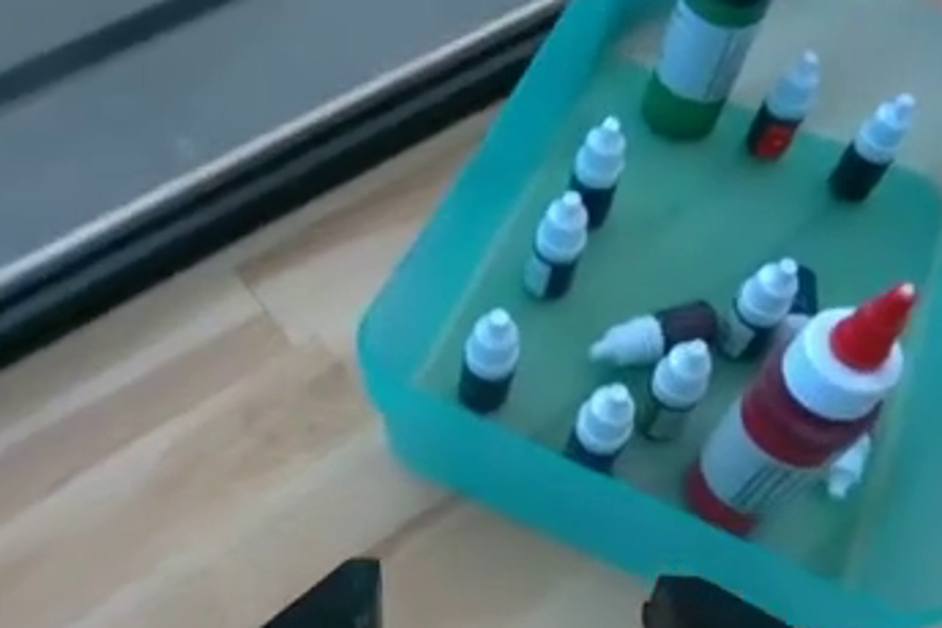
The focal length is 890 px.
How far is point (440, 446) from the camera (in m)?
0.279
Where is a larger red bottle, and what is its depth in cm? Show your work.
Position in the image: (804, 413)
Edges: (768, 358), (846, 446)
Span in the image = √((846 − 768)² + (446 − 358)²) = 118 px
True span ≈ 3.2 cm
Depth = focal length × true span / span in the image = 890 × 3.2 / 118 = 24.1 cm
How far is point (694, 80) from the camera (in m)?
0.364
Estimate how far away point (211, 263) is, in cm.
34.9
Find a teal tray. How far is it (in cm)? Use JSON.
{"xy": [858, 566], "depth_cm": 30.5}
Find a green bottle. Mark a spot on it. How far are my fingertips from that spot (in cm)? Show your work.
Where the fingertips would meet: at (526, 602), depth ≈ 11.0 cm
Green bottle: at (719, 4), depth ≈ 33.3 cm
Ahead = object depth − fingertip depth = 33.3 − 11.0 = 22.3 cm
Right of the fingertips ≈ 9.4 cm
Down from the fingertips ≈ -18.7 cm
Straight-line distance = √(ahead² + right² + down²) = √(22.3² + 9.4² + (-18.7)²) = 30.6 cm
